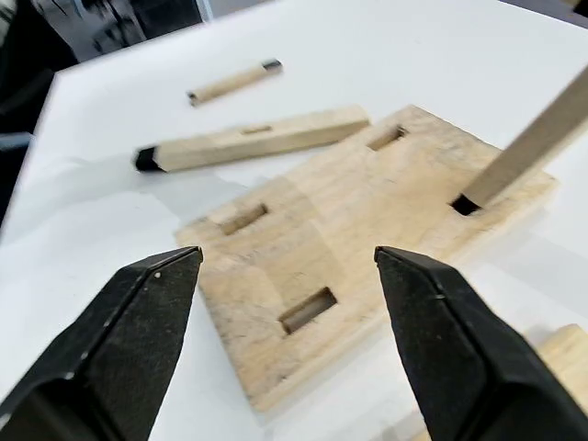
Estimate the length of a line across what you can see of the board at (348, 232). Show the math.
True size ≈ 23.5 cm
Opposite edges: (215, 324), (481, 141)
Apparent size = sqrt((481 - 215)^2 + (324 - 141)^2) = 323 px
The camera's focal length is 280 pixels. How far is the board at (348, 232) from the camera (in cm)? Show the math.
Depth = focal length * true size / apparent size = 280 * 23.5 / 323 = 20.4 cm
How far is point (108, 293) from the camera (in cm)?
6.5
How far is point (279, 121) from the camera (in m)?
0.282
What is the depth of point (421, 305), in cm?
7.0
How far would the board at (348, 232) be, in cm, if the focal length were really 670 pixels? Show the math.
Depth = focal length * true size / apparent size = 670 * 23.5 / 323 = 48.7 cm
